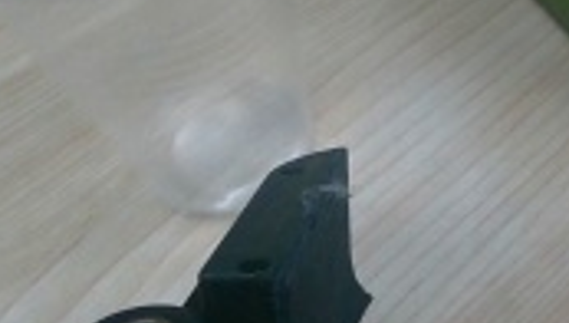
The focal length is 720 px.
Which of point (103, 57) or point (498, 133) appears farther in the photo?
point (498, 133)

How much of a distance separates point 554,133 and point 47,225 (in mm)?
144

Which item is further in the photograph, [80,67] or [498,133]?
[498,133]

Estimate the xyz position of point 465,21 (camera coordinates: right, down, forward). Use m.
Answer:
(0.059, -0.046, 0.228)

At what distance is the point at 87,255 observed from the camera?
0.207m

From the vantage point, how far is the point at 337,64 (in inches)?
8.98

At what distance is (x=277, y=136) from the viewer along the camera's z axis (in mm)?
187

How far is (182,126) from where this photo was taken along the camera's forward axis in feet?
0.544

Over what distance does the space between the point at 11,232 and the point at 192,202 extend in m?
0.053

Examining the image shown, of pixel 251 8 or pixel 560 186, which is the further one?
pixel 560 186

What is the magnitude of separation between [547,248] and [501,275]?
1.5 cm

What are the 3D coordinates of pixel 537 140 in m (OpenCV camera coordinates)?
(0.073, -0.006, 0.198)

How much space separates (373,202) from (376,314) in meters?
0.033

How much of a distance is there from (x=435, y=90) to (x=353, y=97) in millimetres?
25

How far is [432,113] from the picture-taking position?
210 millimetres

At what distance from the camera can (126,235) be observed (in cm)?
20.8

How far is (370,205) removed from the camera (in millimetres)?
197

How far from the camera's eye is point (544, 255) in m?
0.178

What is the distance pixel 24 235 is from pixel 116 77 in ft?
0.281

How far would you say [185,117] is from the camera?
0.163m

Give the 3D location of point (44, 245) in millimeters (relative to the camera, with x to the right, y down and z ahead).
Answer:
(-63, 23, 212)
